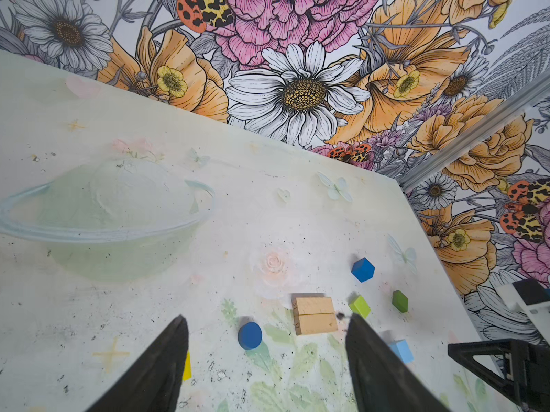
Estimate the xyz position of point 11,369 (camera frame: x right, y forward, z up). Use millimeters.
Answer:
(-243, 211, -142)

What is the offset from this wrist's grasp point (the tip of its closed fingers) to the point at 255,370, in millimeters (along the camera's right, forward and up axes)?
(-23, 216, -155)

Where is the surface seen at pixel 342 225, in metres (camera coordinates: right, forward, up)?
(0.161, 0.561, -0.043)

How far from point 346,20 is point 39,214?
562 mm

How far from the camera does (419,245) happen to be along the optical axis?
2.262 ft

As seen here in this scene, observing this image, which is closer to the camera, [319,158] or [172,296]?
[172,296]

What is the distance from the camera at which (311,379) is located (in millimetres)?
342

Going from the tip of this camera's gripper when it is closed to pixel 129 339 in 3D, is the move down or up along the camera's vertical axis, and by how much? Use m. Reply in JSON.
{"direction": "down", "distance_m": 0.094}

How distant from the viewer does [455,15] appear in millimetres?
454

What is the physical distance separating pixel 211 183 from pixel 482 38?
64.5 cm

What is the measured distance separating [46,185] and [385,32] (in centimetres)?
62.3

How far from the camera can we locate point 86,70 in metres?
0.421

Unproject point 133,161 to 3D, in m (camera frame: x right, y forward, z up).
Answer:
(-0.235, 0.376, 0.069)

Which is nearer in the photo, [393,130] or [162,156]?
[162,156]

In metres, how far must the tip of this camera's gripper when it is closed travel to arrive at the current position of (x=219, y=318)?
0.256

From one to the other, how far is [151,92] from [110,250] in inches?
13.14

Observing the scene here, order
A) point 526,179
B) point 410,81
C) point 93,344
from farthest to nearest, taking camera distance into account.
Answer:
point 526,179
point 410,81
point 93,344

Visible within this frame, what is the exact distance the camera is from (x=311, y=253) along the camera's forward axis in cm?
46.5

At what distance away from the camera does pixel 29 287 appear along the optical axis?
0.242 meters

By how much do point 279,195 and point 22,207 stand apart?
1.289 ft

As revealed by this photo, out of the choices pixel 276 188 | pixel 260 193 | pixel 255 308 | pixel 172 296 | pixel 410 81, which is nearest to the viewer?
pixel 172 296

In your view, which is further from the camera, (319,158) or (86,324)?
(319,158)

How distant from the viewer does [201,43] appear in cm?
41.8

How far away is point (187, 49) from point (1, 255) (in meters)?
0.395

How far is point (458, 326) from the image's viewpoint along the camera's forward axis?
576mm

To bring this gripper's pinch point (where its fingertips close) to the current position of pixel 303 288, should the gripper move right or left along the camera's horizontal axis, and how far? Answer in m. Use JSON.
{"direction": "right", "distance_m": 0.053}

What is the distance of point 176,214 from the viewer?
367 mm
